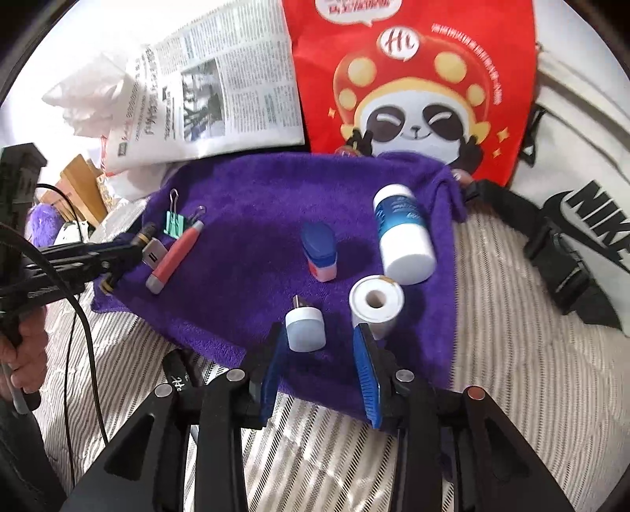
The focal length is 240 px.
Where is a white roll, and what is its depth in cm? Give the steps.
Location: (377, 299)
Opposite edges: (350, 292), (397, 316)
Apparent size = √((397 - 350)² + (316 - 292)²) = 53 px
Physical size ≈ 2.9 cm
Distance from the camera = focal length · physical size / apparent size = 240 · 2.9 / 53 = 13.1 cm
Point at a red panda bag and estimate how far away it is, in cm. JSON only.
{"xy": [438, 78], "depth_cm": 13.9}
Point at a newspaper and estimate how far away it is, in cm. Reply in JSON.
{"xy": [217, 88], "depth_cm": 20.2}
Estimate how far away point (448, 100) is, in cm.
15.1
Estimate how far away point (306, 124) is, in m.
0.223
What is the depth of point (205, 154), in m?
0.247
